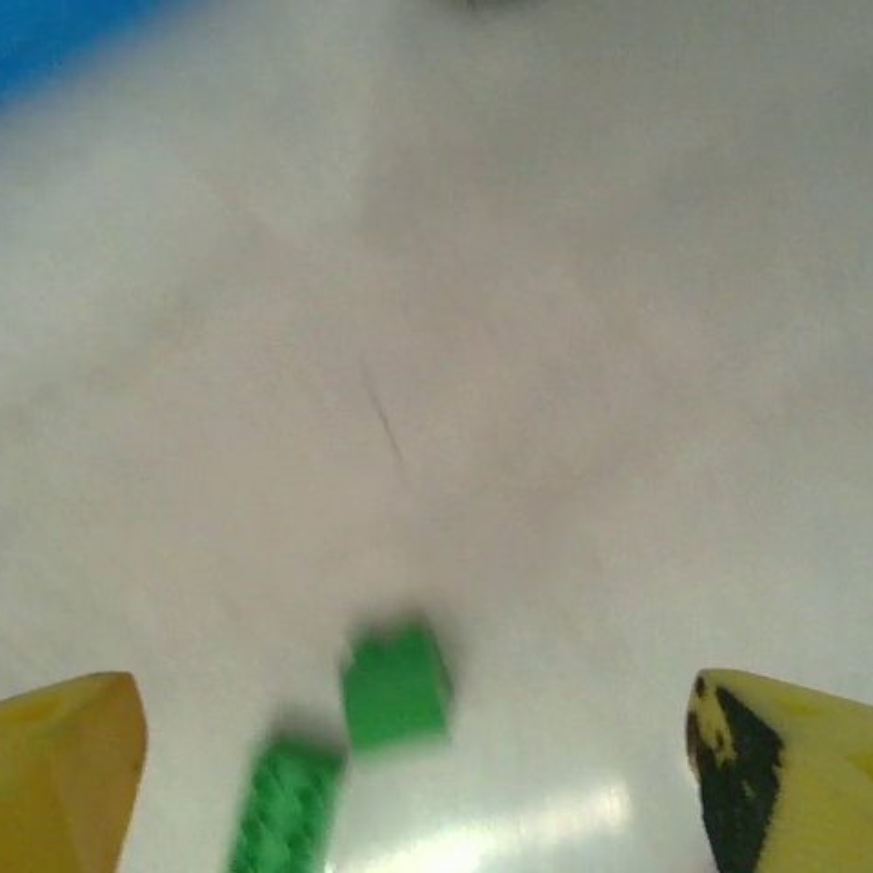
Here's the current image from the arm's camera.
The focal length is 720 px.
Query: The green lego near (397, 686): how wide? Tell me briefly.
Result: Just about 3.5 cm.
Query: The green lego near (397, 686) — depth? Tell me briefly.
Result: About 23.0 cm from the camera.
